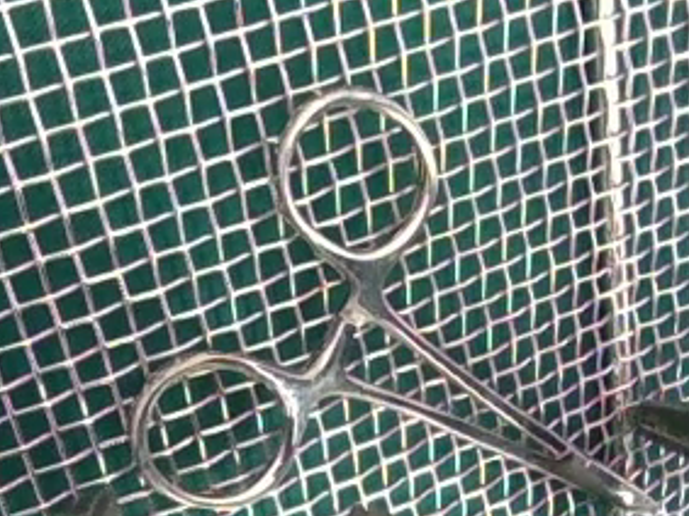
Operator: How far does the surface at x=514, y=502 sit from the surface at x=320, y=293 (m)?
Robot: Roughly 0.067 m.
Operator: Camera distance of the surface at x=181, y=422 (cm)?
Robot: Looks like 16.8 cm.
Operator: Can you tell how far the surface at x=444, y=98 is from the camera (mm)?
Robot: 183 mm from the camera.
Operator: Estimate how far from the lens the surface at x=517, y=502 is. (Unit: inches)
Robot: I'd estimate 8.3 in.
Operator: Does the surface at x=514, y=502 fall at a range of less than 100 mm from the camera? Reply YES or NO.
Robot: NO
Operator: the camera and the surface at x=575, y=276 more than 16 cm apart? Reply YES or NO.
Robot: YES
